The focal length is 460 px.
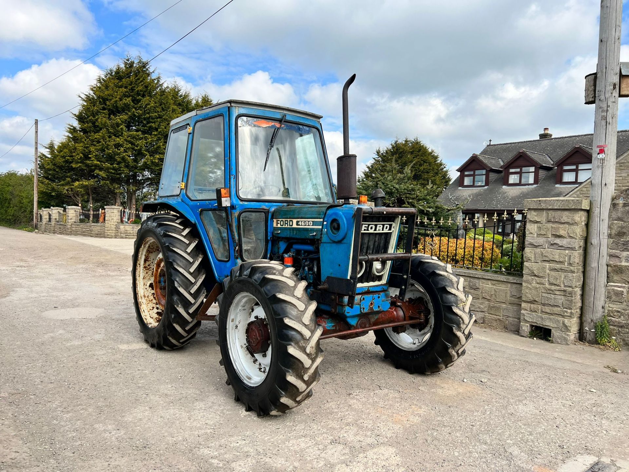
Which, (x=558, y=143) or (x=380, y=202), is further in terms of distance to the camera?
(x=558, y=143)

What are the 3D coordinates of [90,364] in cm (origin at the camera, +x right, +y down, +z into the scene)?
(-211, 122, 432)

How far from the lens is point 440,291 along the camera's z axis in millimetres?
4070

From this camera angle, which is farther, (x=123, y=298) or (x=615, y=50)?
(x=123, y=298)

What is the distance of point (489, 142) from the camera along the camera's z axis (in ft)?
116

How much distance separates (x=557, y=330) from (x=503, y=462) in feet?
11.1

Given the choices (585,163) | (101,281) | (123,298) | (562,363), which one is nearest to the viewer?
(562,363)

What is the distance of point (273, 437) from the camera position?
9.98 ft

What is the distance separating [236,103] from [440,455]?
3.39 meters

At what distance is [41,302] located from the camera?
275 inches

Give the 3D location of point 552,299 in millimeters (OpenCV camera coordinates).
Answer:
(2946, 782, 5676)

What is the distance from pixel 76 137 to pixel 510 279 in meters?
26.0

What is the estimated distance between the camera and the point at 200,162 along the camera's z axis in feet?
16.0

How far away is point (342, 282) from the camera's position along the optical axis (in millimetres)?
3604

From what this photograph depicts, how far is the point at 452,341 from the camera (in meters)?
3.98

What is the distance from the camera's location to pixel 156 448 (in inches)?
112

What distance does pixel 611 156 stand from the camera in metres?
5.53

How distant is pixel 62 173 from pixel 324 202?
89.2 feet

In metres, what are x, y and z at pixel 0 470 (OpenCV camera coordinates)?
(-1.76, 1.32, 2.57)

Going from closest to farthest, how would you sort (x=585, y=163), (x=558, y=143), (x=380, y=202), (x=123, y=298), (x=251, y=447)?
(x=251, y=447) → (x=380, y=202) → (x=123, y=298) → (x=585, y=163) → (x=558, y=143)

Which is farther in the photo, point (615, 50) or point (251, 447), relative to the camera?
point (615, 50)

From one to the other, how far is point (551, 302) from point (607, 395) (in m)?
1.81

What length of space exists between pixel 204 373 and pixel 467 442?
7.67 feet
